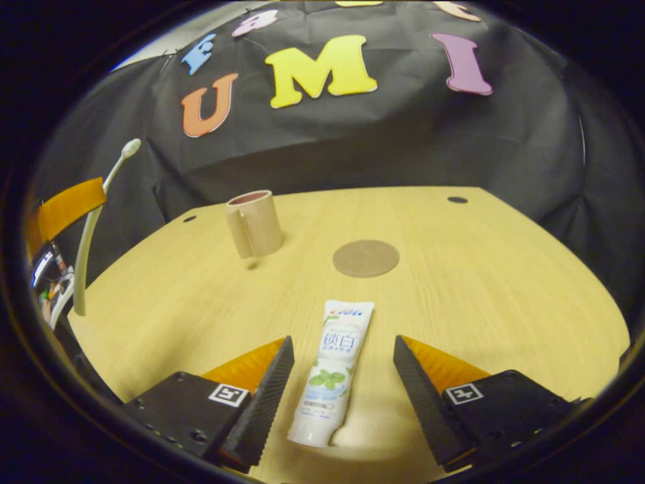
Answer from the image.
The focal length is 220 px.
distance camera the wooden desktop at pixel column 484, row 283 around 204mm
How much distance separates the camera from point column 467, row 264? around 243mm
Please tell me the depth of point column 171, row 211 as seen from the camera. around 973mm
